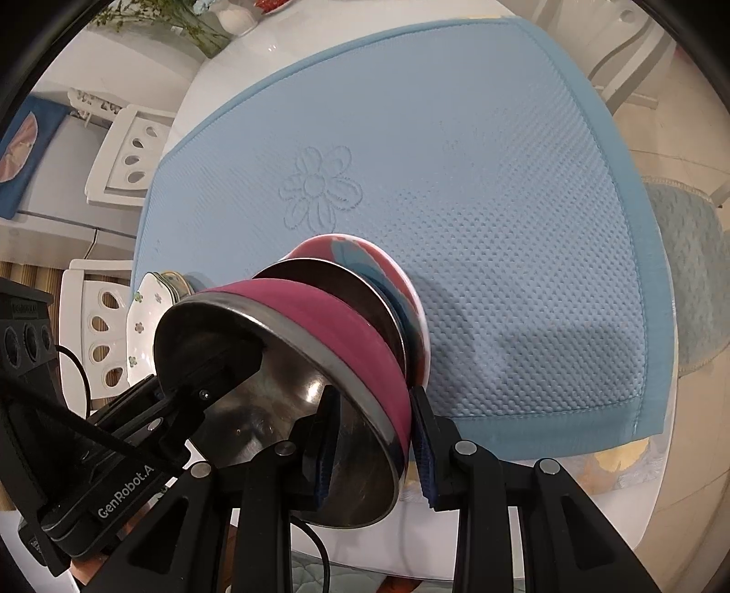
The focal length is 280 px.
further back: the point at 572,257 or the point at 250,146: the point at 250,146
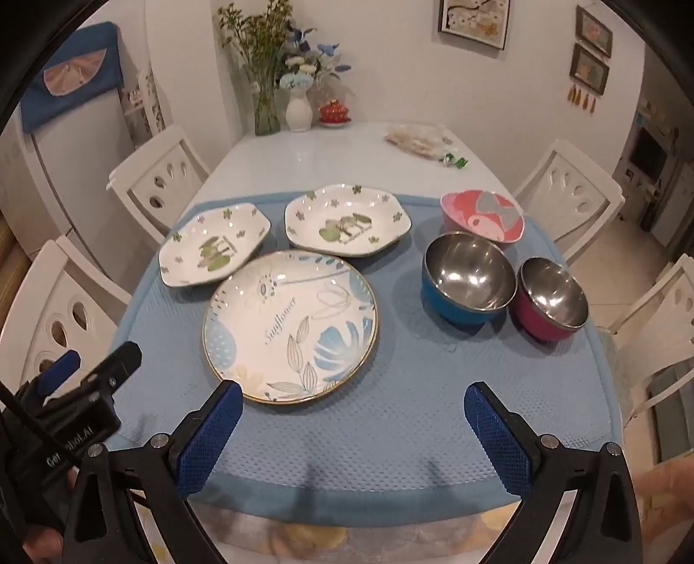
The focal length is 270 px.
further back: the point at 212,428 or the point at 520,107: the point at 520,107
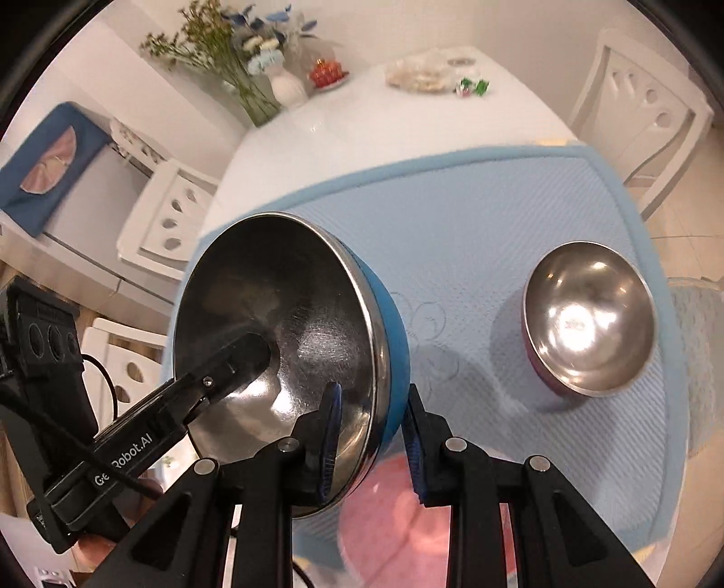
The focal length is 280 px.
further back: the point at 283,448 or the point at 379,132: the point at 379,132
